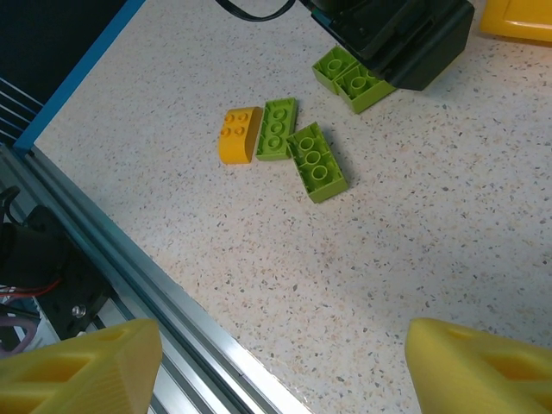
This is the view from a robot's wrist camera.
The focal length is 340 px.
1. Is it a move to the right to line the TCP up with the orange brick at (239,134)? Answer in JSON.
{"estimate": false}
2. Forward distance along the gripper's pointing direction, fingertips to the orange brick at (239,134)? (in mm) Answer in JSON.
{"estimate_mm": 256}
